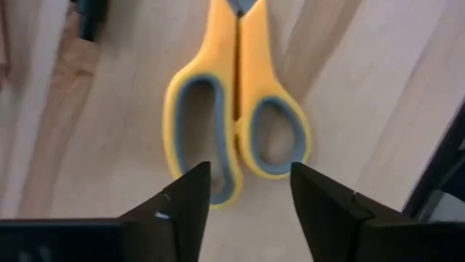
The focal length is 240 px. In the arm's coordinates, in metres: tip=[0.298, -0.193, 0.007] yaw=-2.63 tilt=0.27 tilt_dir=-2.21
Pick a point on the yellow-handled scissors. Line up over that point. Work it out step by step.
Yellow-handled scissors: pixel (236, 124)
Spot straight below the gripper: (247, 163)
Gap right in the image: about -0.006 m
Gap up in the image: about 0.020 m
Image right, in the arm's axes = (cos(yaw), sin(yaw)) = (cos(-2.63), sin(-2.63)) = (-0.872, -0.490)
Image up, in the arm's axes = (-sin(yaw), cos(yaw)) = (0.490, -0.872)
Move = gap right * image right + gap up * image up = -0.006 * (-0.872, -0.490) + 0.020 * (0.490, -0.872) = (0.015, -0.015) m
New position = tip + move = (0.298, -0.193) + (0.015, -0.015) = (0.313, -0.208) m
Distance to move = sqrt(0.015^2 + (-0.015)^2) = 0.021 m
Already lined up (within 0.02 m)? 0.021 >= 0.02, so no
